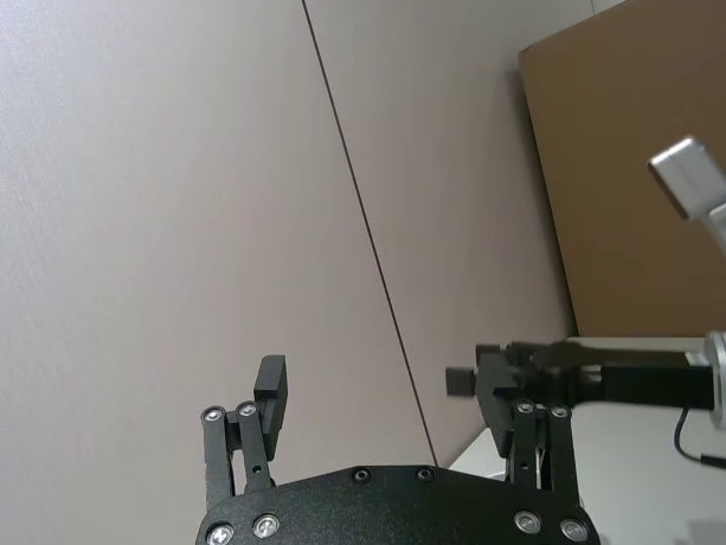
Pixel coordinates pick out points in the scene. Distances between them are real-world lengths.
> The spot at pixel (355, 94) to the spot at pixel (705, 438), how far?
Around 540 mm.
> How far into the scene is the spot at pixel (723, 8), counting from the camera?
It's roughly 578 mm from the lens.
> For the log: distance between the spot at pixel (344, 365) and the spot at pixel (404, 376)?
Close to 97 mm.
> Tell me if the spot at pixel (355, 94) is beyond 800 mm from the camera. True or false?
false
